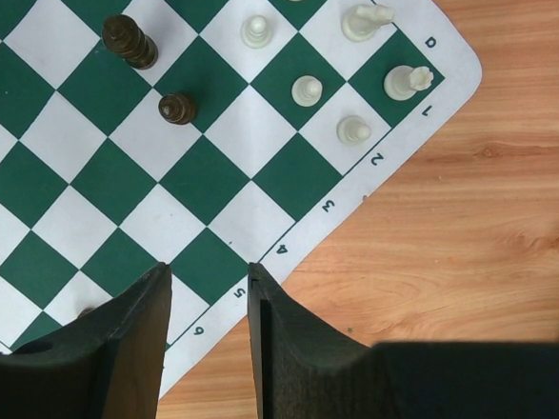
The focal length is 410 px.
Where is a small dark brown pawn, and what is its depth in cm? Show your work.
Pixel: (176, 104)
Opposite edges: (177, 93), (177, 124)
Size in the image = 124 - 93 = 31 px
Real size ~ 1.4 cm
Depth = focal length * real size / size in the image = 410 * 1.4 / 31 = 18.5 cm
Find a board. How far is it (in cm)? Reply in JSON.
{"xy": [39, 189], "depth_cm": 23.8}
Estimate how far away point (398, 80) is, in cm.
21.4
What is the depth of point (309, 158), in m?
0.23
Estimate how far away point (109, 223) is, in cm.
24.2
